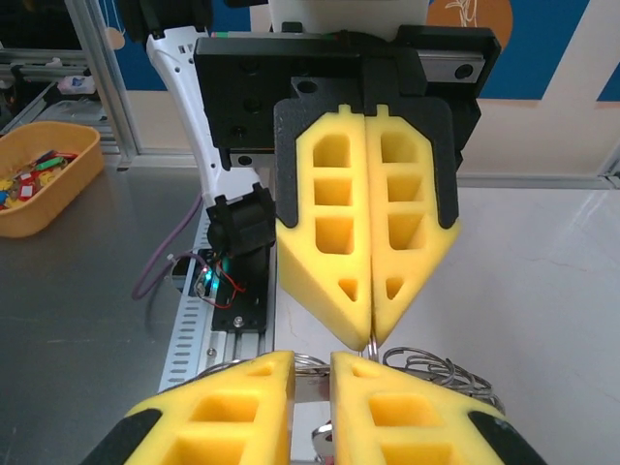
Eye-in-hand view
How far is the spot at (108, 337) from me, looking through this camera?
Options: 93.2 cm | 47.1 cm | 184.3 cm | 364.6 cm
47.1 cm
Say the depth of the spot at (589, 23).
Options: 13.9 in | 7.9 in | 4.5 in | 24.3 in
24.3 in
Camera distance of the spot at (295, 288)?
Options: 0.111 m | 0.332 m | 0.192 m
0.111 m
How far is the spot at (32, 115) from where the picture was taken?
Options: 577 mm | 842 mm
842 mm
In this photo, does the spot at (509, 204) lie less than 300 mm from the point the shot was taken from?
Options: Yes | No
No
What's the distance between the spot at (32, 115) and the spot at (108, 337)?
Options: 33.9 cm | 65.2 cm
65.2 cm
